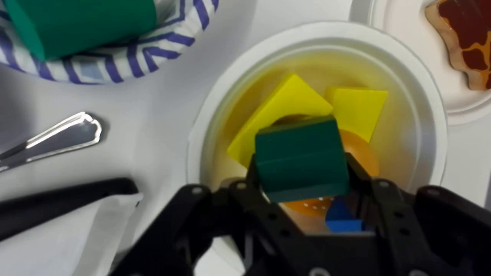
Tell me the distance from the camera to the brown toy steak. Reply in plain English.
Maybe 21.1 cm.
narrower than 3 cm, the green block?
no
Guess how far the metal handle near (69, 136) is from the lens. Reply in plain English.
18.4 cm from the camera.
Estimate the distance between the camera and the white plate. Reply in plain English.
Somewhere near 21.4 cm.
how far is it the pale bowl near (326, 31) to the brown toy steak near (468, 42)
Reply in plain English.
That's roughly 14.6 cm.
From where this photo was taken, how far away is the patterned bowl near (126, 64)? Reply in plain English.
Roughly 14.8 cm.
